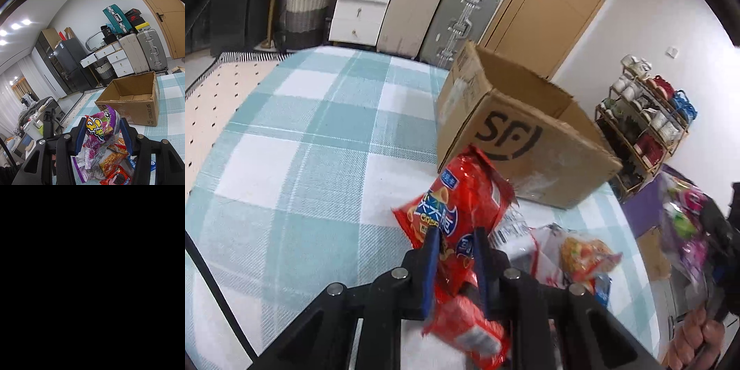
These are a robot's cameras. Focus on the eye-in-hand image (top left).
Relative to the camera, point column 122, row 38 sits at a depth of 1.278 m.
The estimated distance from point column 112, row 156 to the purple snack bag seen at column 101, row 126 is 0.140 m.
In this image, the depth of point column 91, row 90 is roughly 2.415 m.
